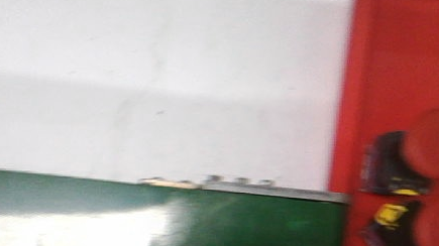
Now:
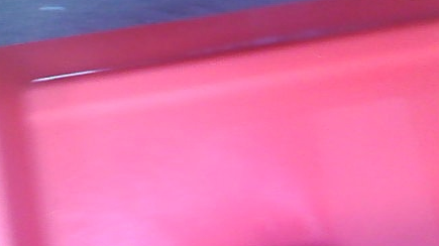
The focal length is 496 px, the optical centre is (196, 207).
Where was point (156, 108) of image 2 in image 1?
out of view
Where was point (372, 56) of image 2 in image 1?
out of view
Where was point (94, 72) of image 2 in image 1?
out of view
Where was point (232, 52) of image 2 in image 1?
out of view
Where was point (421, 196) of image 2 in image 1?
out of view
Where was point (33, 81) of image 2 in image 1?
out of view
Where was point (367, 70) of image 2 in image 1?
out of view
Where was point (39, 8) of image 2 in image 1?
out of view
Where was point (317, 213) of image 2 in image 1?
out of view
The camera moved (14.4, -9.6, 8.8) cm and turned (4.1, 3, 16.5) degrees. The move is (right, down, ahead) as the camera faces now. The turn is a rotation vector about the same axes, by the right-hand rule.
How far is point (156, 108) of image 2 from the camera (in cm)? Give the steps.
Same point in image 1: out of view, so can't triangulate
Estimated depth ≈ 27.5 cm
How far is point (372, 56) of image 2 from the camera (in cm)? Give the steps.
Same point in image 1: out of view, so can't triangulate
Estimated depth ≈ 28.5 cm
